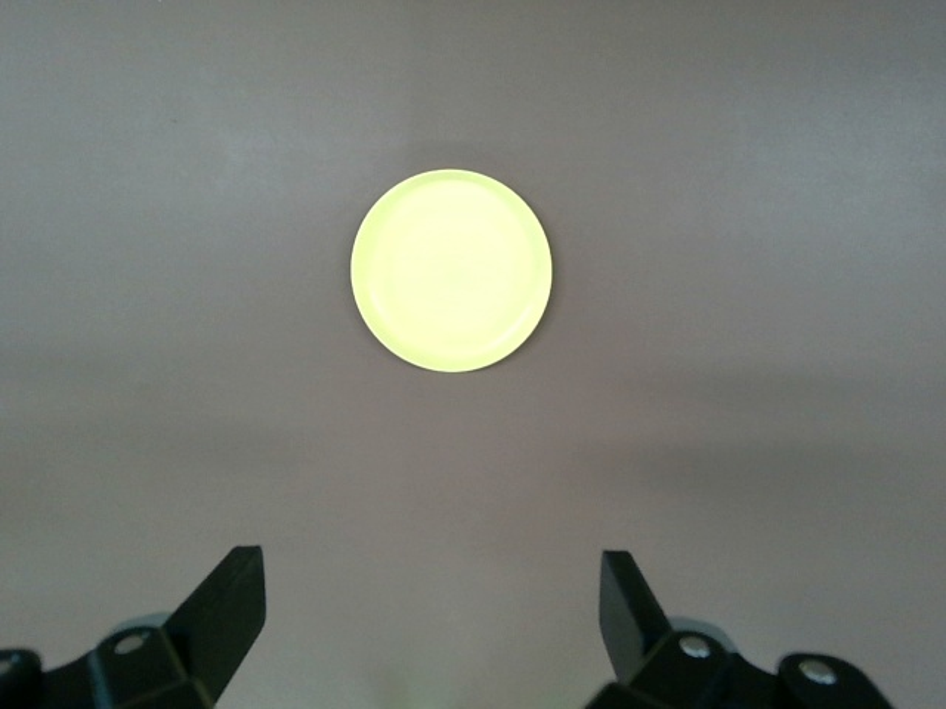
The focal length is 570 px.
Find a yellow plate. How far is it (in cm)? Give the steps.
Location: (451, 271)
Edge pixels: (351, 271), (553, 271)
Apparent span = 553 − 351 = 202 px
Physical span ≈ 18.8 cm
Distance = focal length × physical span / apparent span = 570 × 18.8 / 202 = 53.0 cm
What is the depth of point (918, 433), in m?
0.552
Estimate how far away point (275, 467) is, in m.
0.596
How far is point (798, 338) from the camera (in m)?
0.540
